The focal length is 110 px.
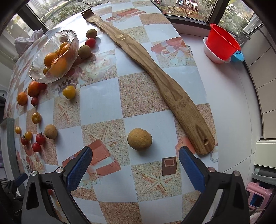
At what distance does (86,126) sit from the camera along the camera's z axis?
144mm

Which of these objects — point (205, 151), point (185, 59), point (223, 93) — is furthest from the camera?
point (223, 93)

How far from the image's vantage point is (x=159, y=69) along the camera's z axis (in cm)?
13.4

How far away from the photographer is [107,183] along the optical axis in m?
0.129

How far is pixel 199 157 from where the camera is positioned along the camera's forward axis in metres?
0.120

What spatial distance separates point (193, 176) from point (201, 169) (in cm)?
1.3

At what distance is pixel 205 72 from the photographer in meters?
0.682

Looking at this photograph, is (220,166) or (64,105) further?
(220,166)

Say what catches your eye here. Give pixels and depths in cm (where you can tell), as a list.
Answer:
- lone tan fruit (139, 139): 11.1 cm
- glass bowl (53, 57)

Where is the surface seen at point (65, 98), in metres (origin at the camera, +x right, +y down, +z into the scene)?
(-0.122, -0.033, 0.155)

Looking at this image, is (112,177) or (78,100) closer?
(112,177)

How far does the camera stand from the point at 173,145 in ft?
0.422

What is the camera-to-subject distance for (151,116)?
137mm

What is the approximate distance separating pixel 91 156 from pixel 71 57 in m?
0.159

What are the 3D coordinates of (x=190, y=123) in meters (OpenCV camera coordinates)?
(0.069, 0.008, 0.120)

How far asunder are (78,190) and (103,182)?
2.20 inches

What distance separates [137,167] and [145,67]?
0.445 ft

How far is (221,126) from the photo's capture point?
23.45 inches
